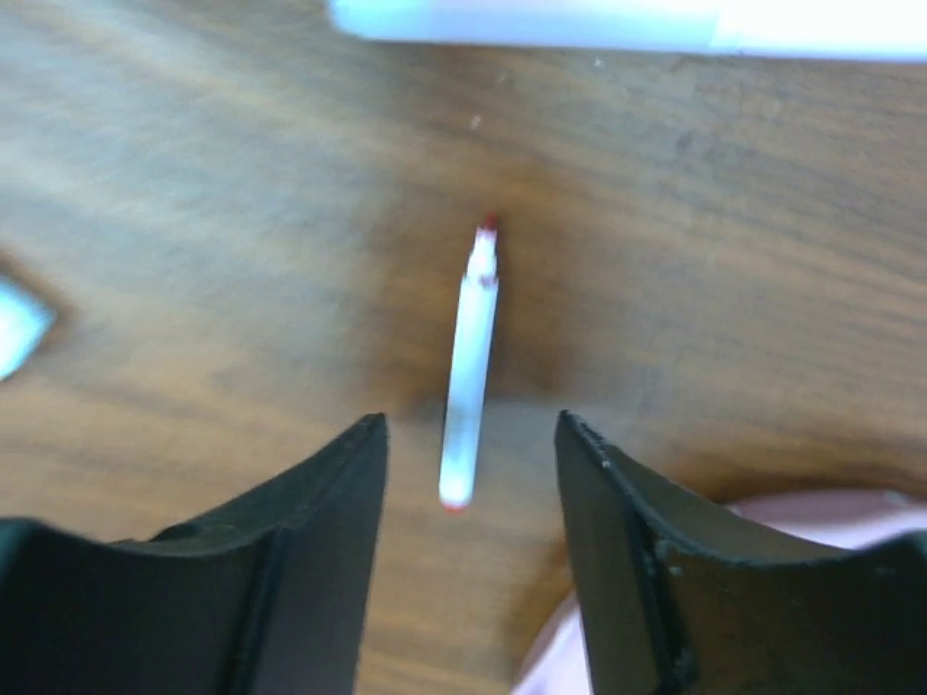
How far in the gripper's pointing direction does the white marker @ (x=481, y=283) lie beyond the fingertips? Answer in cm. -> 2.1 cm
Please report the left/right offset of the white marker @ (x=481, y=283) from the gripper. Answer in cm. -> right: 0.3 cm
